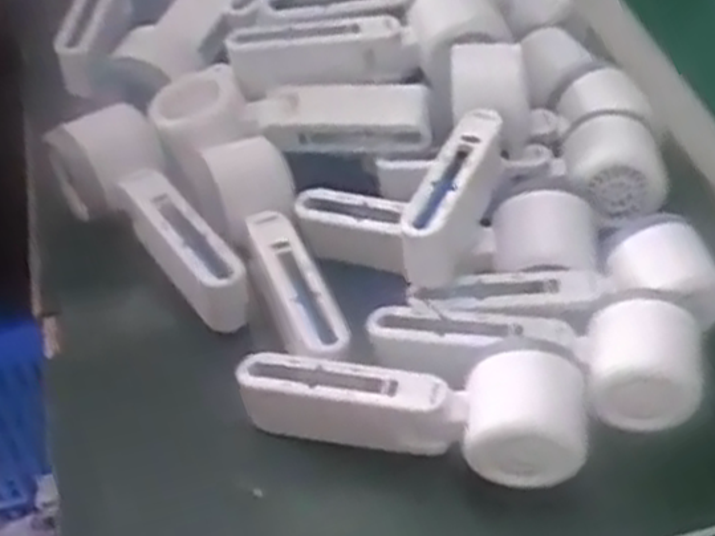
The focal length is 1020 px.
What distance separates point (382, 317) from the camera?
0.511 meters

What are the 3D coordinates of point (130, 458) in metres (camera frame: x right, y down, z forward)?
(-0.113, 0.097, 0.536)

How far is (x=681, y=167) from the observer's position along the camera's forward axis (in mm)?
580

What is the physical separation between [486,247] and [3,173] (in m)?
0.455

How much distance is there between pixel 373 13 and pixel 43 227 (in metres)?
0.230

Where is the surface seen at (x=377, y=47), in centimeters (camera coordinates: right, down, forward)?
(1.2, -12.5, 58.9)

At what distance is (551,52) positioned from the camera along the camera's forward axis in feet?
2.056

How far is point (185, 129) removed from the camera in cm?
59.8

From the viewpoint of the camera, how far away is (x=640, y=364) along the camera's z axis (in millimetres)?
488

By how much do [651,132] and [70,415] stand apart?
35.7 centimetres

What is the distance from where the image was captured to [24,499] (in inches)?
43.55

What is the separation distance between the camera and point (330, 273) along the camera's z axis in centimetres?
57.7

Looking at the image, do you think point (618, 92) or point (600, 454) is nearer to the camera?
point (600, 454)

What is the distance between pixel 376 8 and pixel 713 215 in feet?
0.764

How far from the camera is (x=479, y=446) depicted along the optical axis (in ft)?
1.498

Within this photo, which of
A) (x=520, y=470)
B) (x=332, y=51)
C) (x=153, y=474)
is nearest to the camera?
(x=520, y=470)

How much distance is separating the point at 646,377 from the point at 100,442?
0.927ft

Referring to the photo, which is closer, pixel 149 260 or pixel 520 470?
pixel 520 470

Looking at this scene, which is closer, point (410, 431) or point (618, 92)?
point (410, 431)

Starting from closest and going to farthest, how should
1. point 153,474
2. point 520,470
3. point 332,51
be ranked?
1. point 520,470
2. point 153,474
3. point 332,51

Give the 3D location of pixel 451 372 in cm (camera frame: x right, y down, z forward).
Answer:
(4.6, 5.1, 49.5)

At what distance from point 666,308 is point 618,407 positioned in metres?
0.056

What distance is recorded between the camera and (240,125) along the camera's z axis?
0.599 metres
